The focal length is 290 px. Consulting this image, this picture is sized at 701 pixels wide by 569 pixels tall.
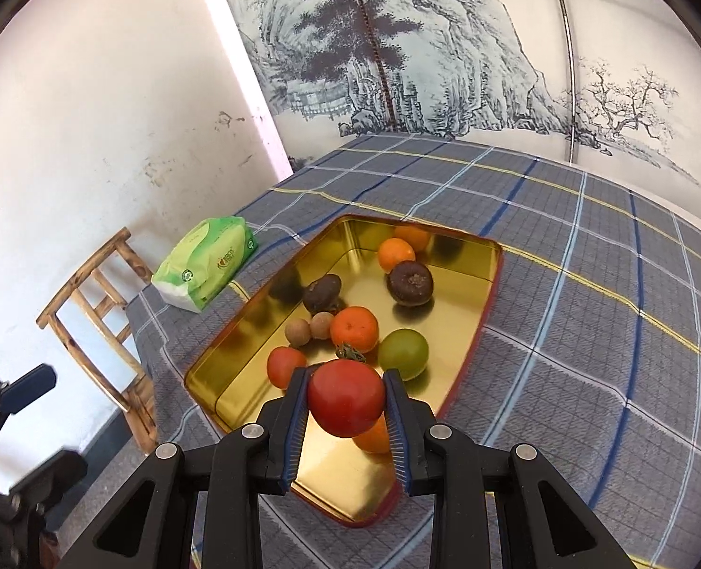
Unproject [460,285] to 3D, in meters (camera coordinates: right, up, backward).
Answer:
(0.105, 0.000, -0.265)

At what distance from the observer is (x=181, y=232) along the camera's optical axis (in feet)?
2.988

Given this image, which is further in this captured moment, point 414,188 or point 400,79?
point 400,79

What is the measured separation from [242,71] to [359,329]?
1.111 meters

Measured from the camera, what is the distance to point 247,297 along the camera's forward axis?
0.302 meters

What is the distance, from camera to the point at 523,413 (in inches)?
6.49

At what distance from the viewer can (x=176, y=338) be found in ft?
0.864

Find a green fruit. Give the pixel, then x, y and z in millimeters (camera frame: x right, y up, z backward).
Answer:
[404, 354], at (37, -47, -193)

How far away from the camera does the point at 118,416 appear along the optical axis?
0.804 m

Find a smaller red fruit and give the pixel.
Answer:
(286, 366)

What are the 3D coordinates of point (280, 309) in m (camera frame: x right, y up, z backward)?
(-0.066, -0.023, -0.272)

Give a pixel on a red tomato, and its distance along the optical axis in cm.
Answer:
(346,396), 10.0 cm

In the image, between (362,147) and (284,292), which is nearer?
(284,292)

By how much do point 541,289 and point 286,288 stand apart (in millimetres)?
248

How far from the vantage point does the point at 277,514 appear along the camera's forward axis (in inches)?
5.88

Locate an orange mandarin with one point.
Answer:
[355, 329]

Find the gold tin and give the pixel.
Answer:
(230, 354)

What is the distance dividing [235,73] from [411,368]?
118.0cm

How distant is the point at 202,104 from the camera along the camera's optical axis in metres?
0.797

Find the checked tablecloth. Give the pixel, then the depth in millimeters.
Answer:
[580, 311], 208 millimeters

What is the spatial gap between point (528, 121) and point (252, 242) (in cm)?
67.3

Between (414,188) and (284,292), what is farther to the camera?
(414,188)

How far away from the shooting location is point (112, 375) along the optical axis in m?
0.747
